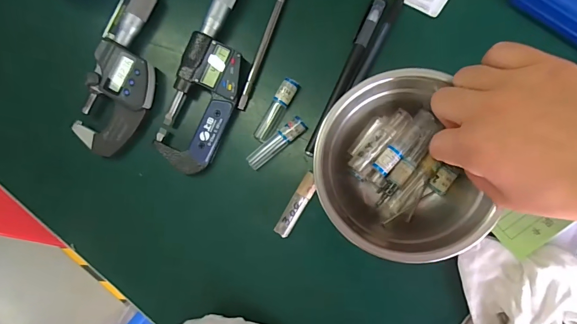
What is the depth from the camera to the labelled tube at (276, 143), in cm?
30.4
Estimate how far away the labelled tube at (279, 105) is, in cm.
30.5
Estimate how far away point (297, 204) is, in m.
0.294
